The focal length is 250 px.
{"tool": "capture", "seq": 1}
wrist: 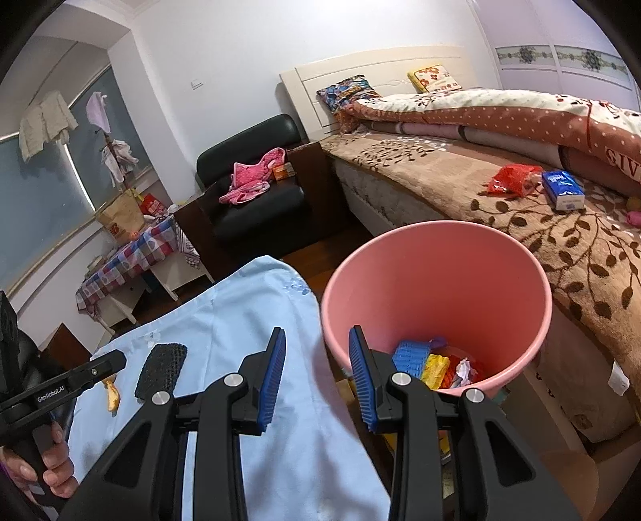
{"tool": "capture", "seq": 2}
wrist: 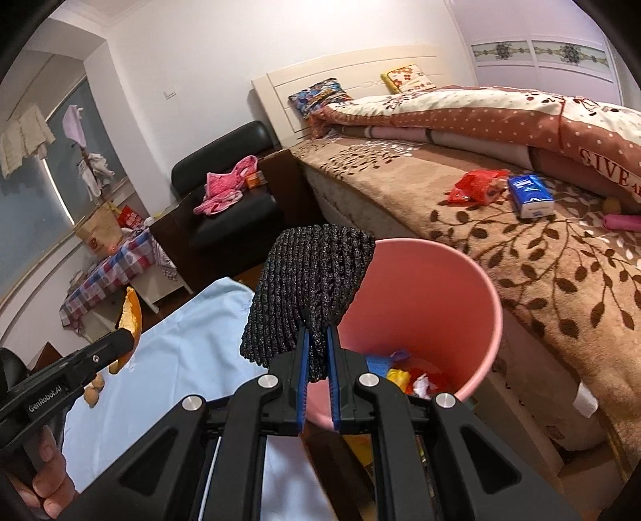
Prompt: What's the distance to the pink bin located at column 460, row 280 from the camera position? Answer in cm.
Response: Roughly 22.8 centimeters

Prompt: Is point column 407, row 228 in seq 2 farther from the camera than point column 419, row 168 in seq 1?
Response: Nope

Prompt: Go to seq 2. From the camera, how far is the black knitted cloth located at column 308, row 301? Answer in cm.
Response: Roughly 13.1 centimeters

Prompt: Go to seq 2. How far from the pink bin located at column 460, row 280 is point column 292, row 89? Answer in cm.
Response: Roughly 179.9 centimeters

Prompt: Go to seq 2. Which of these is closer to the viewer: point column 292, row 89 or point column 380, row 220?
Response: Point column 380, row 220

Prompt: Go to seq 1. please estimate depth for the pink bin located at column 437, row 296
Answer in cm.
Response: Roughly 31.9 centimeters

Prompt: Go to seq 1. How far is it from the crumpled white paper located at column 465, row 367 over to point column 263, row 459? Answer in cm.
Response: Roughly 25.5 centimeters

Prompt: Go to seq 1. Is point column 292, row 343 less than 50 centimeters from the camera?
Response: Yep

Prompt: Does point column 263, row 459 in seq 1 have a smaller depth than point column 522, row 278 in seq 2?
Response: Yep

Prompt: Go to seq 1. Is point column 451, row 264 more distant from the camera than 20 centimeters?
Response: Yep

